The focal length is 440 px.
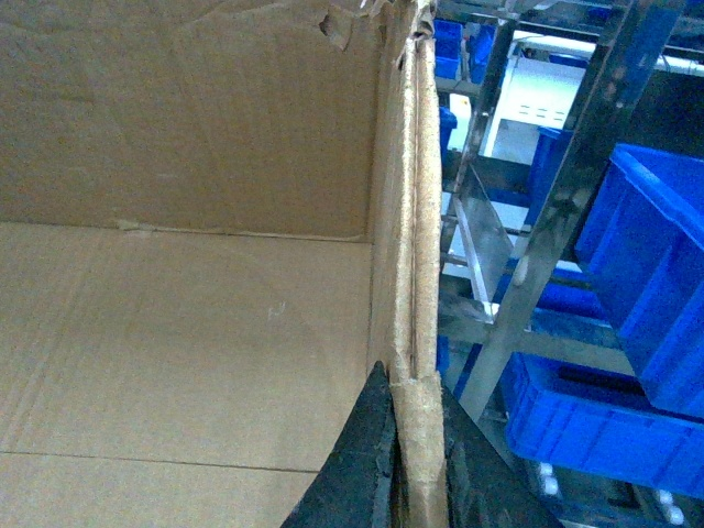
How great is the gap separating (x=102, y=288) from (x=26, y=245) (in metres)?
0.067

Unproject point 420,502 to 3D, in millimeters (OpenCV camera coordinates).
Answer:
(10, 36, 69)

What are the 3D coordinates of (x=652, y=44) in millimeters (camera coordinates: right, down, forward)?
(227, -176, 337)

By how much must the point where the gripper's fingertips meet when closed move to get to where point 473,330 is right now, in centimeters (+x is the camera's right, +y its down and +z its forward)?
(12.6, 4.5, 41.5)

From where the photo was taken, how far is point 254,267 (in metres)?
0.288

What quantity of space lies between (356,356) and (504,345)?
0.990ft

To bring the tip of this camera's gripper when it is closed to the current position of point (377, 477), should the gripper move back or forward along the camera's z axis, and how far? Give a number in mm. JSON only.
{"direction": "back", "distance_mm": 36}

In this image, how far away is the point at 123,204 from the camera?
279 millimetres

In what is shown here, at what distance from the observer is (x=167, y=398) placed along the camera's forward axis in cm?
24.9

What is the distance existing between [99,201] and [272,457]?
0.191m

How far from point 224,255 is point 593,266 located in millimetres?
493

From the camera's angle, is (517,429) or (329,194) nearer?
(329,194)

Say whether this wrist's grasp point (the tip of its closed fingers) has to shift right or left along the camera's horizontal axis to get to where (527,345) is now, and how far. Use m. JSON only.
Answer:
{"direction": "right", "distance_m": 0.188}

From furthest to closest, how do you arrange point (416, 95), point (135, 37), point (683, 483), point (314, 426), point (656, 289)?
point (683, 483), point (656, 289), point (314, 426), point (135, 37), point (416, 95)

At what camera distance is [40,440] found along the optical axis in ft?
0.771

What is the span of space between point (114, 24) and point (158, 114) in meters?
0.043

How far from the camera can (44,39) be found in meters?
0.182

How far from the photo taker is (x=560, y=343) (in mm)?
515

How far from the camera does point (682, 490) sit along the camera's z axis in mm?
790

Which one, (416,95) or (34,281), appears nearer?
(416,95)

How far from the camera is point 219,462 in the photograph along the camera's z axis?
232 mm

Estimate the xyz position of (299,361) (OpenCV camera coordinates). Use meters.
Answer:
(-0.034, 0.052, 0.260)

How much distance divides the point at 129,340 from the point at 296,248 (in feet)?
0.382

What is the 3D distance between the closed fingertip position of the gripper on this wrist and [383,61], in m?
0.132

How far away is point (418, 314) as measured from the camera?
8.2 centimetres

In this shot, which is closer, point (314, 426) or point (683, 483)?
point (314, 426)

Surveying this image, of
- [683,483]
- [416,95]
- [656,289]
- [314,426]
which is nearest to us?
[416,95]
